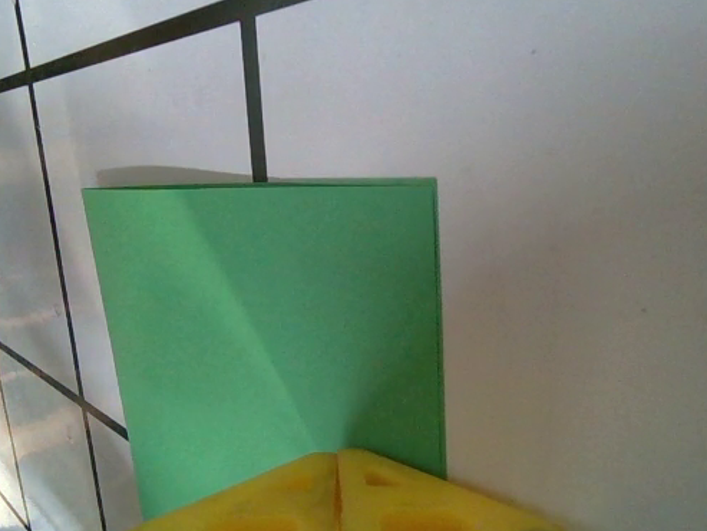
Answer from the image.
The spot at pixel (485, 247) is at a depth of 6.9 cm.
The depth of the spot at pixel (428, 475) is 7.9 cm.
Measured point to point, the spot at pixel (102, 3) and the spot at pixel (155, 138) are 3.3 cm apart.
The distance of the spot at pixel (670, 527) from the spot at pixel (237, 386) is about 7.5 cm.
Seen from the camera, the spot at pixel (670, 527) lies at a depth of 6.1 cm.
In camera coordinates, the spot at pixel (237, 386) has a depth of 11.0 cm.
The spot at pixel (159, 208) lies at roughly 11.4 cm from the camera.
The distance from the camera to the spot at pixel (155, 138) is 11.5 cm.
